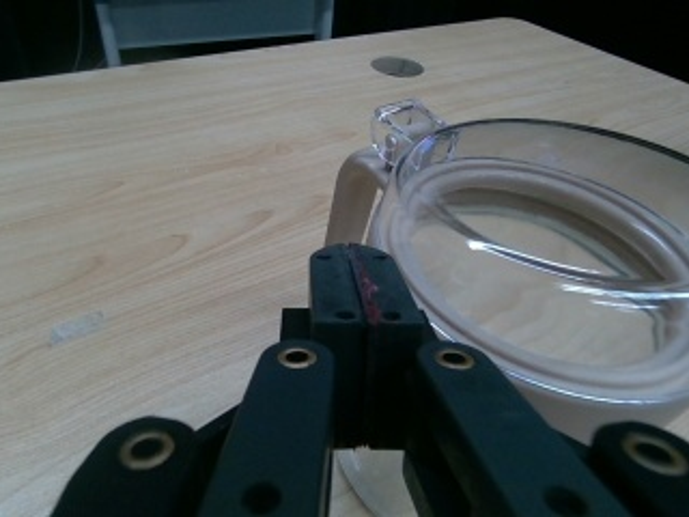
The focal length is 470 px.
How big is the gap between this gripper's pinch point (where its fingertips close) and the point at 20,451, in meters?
0.129

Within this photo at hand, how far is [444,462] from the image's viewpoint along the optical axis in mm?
68

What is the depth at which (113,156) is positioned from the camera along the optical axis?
283mm

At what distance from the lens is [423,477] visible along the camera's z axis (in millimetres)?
73

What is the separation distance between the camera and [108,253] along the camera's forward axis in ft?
0.726

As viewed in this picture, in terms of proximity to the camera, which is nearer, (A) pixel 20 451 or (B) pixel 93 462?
(B) pixel 93 462

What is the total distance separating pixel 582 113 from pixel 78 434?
0.425 metres

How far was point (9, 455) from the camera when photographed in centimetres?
14.8

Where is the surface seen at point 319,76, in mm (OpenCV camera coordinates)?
(-22, -158, 405)

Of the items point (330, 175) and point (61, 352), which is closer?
point (61, 352)

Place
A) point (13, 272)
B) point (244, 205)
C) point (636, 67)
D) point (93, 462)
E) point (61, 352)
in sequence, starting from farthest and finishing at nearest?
1. point (636, 67)
2. point (244, 205)
3. point (13, 272)
4. point (61, 352)
5. point (93, 462)

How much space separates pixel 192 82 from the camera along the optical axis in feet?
1.213

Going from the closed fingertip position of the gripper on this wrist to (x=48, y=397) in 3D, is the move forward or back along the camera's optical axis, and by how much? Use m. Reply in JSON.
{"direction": "forward", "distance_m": 0.050}

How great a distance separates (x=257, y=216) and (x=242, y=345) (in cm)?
8.7

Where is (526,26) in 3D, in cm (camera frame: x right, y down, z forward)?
(21.4, -27.5, 57.3)

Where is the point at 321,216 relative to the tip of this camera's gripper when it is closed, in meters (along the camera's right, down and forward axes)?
(-0.012, -0.031, 0.149)

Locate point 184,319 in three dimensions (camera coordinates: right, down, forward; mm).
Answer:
(-70, 27, 198)

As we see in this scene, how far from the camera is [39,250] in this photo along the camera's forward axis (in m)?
0.217

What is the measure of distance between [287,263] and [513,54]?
0.396m

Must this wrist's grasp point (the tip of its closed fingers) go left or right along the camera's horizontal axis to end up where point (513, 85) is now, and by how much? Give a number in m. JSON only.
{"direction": "right", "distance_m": 0.152}

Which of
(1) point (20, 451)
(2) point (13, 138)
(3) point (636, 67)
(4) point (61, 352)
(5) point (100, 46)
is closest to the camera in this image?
(1) point (20, 451)

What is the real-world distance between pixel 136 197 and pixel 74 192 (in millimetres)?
36

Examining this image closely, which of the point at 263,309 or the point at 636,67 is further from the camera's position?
the point at 636,67

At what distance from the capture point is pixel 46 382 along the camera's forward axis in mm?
168

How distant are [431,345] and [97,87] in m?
0.370

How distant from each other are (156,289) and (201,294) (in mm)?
21

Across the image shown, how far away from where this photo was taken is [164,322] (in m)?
0.196
